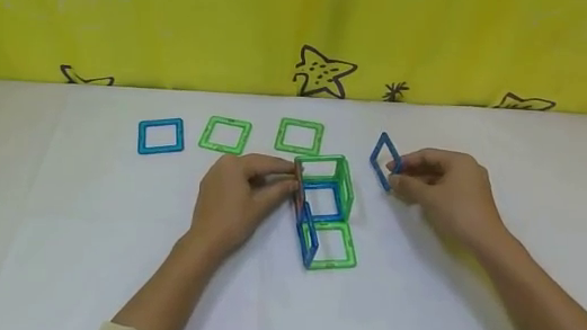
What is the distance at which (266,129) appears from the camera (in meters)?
0.672

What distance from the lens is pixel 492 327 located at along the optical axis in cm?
54.9

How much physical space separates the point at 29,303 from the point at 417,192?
15.49 inches

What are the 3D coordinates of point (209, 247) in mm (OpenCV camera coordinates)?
(-80, 85, 528)

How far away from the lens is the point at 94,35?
61.8 cm

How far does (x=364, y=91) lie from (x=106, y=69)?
0.340 meters

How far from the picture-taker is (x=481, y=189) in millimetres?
536

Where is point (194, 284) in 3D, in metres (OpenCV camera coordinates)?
(-0.091, 0.119, 0.516)

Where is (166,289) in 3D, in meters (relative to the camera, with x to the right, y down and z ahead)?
(-0.113, 0.120, 0.498)

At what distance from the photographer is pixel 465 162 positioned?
0.543m

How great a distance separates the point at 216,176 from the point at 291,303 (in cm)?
15.2

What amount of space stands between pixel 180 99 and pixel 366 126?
24.7 centimetres

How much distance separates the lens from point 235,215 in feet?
1.790

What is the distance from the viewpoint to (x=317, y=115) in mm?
692

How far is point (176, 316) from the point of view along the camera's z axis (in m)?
0.497

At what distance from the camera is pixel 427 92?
0.696 meters

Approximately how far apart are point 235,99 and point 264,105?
0.041 meters

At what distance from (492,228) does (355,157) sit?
0.187 metres
